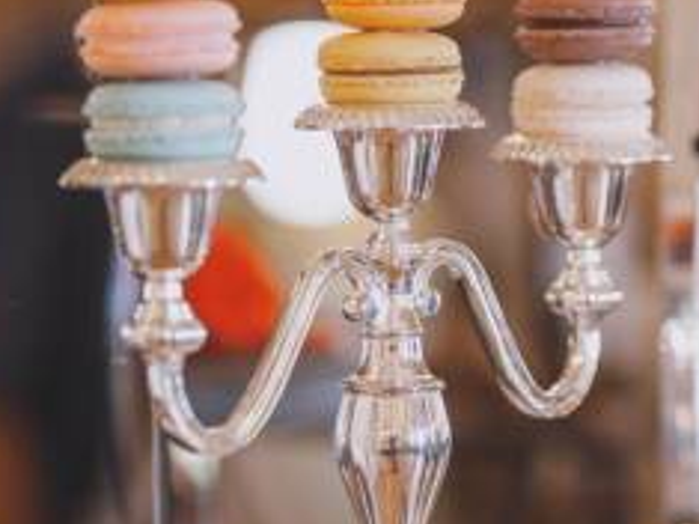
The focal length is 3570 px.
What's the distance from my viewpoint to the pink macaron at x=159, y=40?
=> about 1.027 m
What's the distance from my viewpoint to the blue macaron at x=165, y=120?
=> about 1.030 m
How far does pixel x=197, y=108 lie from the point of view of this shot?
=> about 1.034 m
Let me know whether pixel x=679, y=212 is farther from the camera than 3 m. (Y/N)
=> N
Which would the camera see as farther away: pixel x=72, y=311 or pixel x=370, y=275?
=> pixel x=72, y=311
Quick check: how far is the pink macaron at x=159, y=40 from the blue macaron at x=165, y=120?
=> about 0.023 m
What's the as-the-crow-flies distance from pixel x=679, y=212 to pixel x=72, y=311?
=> about 0.220 m
